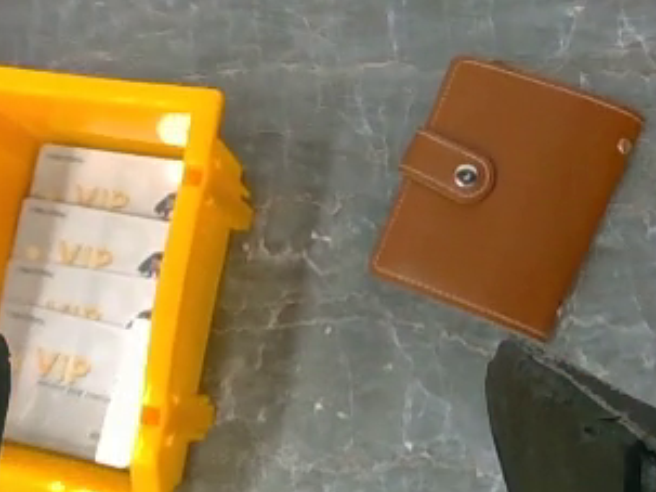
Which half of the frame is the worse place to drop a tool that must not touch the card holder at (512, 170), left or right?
Right
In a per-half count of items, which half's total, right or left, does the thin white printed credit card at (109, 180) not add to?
Right
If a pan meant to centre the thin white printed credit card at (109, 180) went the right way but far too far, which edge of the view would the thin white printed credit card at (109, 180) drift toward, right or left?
Right
